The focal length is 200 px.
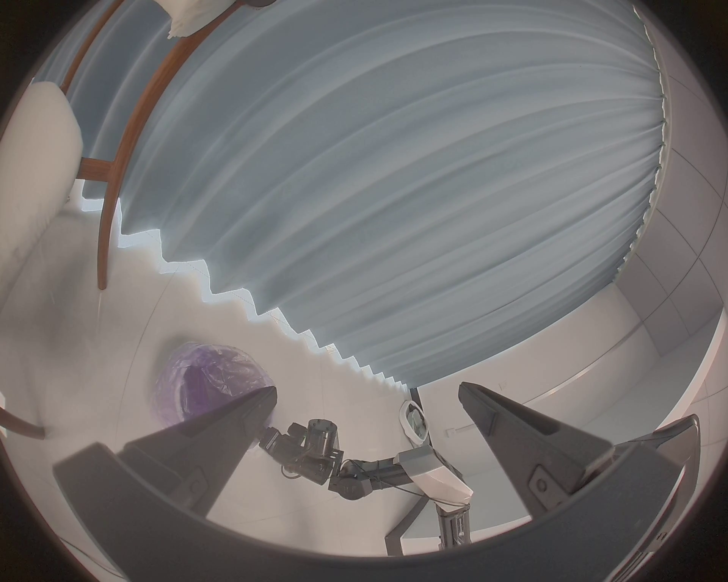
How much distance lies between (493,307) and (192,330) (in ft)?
4.500

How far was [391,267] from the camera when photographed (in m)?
0.701

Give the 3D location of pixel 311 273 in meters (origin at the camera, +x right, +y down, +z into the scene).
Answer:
(-0.174, -0.063, 0.648)

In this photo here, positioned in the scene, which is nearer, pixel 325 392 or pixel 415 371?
pixel 325 392

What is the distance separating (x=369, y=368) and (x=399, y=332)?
57.2 centimetres

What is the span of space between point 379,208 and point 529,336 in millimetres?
1970

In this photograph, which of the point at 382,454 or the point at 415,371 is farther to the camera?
the point at 415,371

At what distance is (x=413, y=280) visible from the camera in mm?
738

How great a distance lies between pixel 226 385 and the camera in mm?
332

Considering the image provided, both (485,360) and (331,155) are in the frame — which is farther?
(485,360)

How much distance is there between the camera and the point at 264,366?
0.697 m

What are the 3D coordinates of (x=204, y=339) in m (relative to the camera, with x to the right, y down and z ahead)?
(-0.513, 0.154, 0.523)

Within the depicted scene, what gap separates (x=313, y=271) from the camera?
25.38 inches

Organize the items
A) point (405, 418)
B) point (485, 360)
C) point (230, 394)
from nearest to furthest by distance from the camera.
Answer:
point (230, 394) < point (405, 418) < point (485, 360)

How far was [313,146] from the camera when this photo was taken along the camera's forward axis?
1.268 feet

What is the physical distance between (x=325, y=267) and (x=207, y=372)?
441mm

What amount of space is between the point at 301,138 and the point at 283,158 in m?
0.064

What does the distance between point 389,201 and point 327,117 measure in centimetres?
28.0

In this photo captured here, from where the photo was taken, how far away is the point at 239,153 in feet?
1.071

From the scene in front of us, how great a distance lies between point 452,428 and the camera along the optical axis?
1.610 m

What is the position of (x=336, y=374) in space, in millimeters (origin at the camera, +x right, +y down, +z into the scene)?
(-154, 472, 1075)

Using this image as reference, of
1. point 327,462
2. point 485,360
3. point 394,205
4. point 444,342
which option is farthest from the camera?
point 485,360

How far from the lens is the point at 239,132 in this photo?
312 mm
